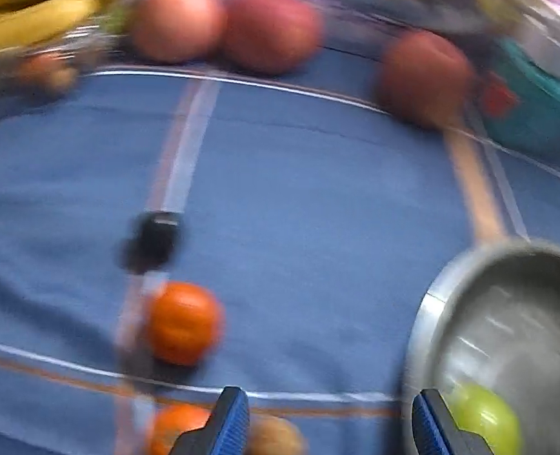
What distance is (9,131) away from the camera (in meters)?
0.238

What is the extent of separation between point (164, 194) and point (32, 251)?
0.085 m

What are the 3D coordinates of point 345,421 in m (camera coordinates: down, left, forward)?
(0.092, -0.030, 0.172)

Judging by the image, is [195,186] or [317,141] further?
[317,141]

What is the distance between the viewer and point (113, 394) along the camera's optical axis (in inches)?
6.37

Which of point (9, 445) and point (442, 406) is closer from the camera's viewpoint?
point (442, 406)

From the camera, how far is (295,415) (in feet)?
0.559

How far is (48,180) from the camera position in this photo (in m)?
0.220

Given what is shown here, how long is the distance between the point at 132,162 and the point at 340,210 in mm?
133

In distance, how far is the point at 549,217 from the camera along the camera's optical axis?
0.928 feet

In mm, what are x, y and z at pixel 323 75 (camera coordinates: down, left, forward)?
(-130, -34, 321)

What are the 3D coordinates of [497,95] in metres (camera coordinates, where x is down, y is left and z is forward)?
(-0.132, -0.196, 0.316)

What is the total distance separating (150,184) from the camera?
229 millimetres

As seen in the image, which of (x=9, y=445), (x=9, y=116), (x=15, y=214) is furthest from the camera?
(x=9, y=116)

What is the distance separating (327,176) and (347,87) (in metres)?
0.110

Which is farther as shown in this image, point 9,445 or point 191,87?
point 191,87

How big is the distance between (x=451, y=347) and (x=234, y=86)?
0.237 meters

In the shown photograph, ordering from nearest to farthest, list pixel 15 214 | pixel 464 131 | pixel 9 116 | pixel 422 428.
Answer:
pixel 422 428, pixel 15 214, pixel 9 116, pixel 464 131

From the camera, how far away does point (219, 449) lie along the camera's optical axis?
8.0cm

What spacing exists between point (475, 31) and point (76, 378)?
1.385 ft

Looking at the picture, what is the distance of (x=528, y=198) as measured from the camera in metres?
0.287

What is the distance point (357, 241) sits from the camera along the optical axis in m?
0.229

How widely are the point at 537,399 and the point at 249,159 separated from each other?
24.2 centimetres
